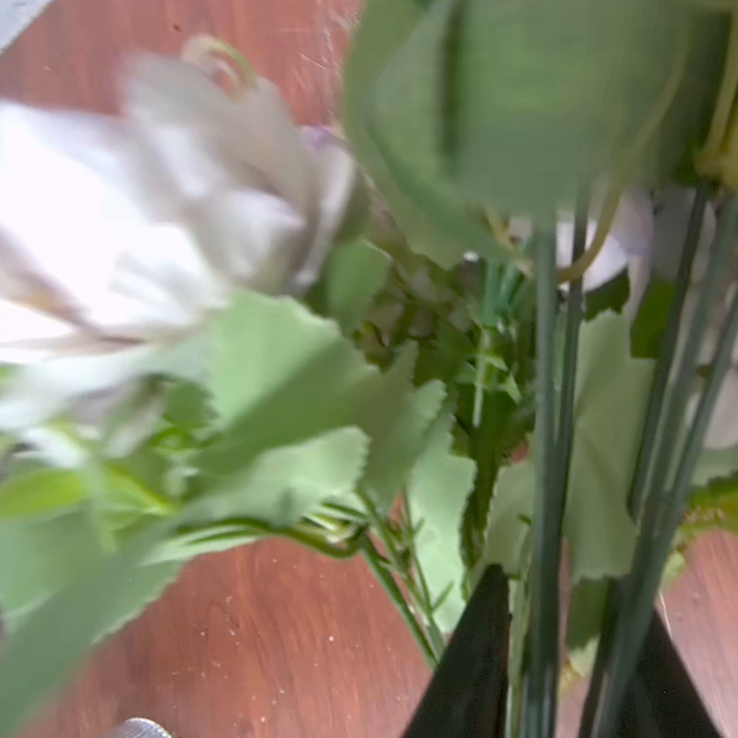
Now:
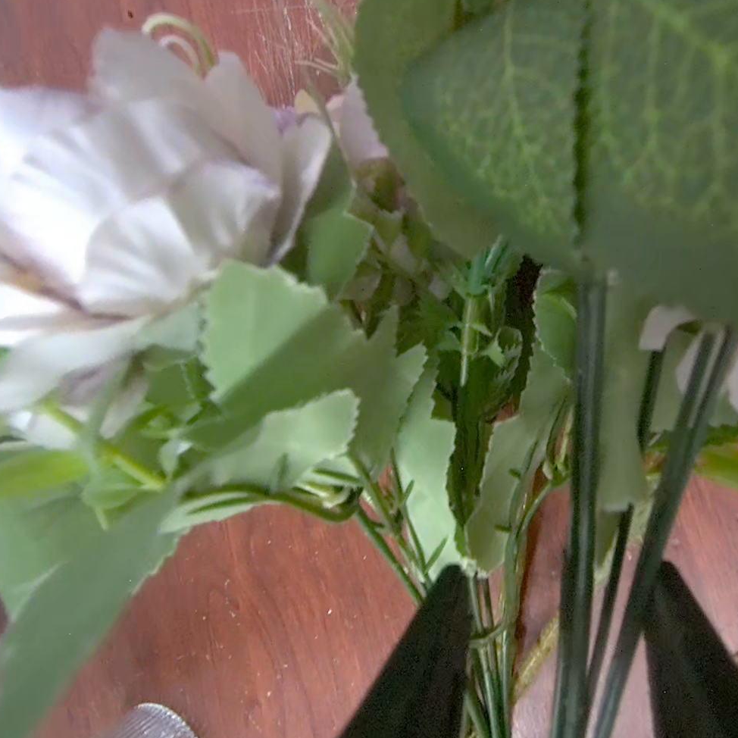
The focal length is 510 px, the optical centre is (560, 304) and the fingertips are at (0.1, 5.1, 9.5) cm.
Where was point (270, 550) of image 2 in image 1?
[275, 569]
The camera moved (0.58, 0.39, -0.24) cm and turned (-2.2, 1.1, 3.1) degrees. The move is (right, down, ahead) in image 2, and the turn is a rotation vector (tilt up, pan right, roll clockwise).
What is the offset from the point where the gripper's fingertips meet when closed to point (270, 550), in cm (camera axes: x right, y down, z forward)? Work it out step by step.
In image 1: (275, 569)
Lens distortion: small, but non-square pixels can throw off triangulation
Depth ≈ 22.8 cm
Right of the camera ≈ -12.9 cm
Down from the camera ≈ 10.3 cm
From the fingertips = (right, down, depth) - fingertips = (-12.9, 10.3, 22.8) - (0.1, 5.1, 9.5) = (-13.0, 5.2, 13.3) cm
Is that point where the fingertips would close? no
